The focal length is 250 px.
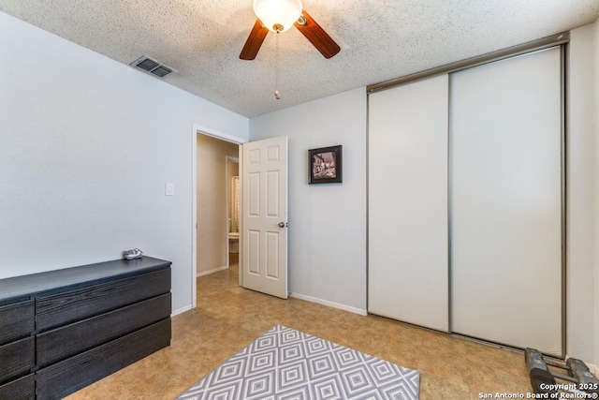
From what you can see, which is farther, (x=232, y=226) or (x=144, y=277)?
(x=232, y=226)

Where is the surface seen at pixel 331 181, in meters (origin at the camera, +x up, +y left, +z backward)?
(0.22, -0.38, -2.91)

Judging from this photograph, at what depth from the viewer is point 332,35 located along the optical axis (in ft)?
6.19

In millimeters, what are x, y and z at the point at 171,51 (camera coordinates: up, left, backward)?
(1263, 1084, -2088)

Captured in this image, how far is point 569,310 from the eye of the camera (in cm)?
183

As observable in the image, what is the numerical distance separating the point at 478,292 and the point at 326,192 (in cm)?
176

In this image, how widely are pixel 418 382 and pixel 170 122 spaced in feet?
10.5

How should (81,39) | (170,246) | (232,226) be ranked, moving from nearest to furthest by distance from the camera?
(81,39) < (170,246) < (232,226)

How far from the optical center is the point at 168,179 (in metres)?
2.63

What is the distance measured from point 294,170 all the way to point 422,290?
2.00 meters

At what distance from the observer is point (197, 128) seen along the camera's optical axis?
2930mm

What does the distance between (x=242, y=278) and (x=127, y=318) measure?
178cm

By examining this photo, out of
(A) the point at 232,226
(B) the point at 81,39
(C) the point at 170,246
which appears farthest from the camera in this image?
(A) the point at 232,226

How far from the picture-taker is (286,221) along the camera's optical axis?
124 inches

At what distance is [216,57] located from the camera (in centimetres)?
217

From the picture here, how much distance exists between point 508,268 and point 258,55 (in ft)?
9.17

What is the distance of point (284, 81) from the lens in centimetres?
259

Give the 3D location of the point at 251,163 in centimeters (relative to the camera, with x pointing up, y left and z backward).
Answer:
(51, 68, -347)

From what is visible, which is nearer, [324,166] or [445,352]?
[445,352]

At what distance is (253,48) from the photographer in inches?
62.4

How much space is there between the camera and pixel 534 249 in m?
1.97

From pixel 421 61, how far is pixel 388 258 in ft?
6.26

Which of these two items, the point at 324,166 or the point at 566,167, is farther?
the point at 324,166
